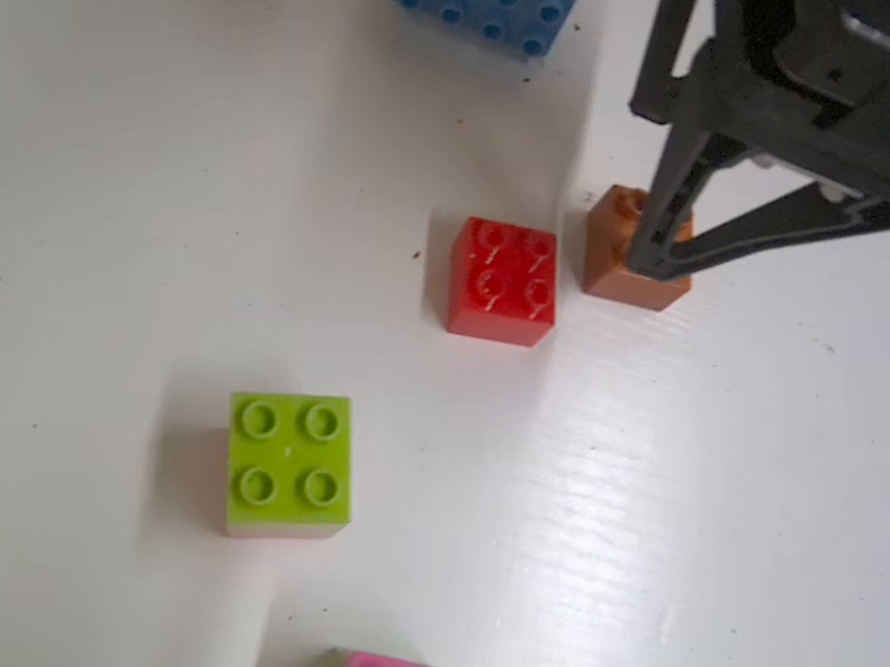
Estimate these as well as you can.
width across the lime brick @ (287, 496): 3.1cm.
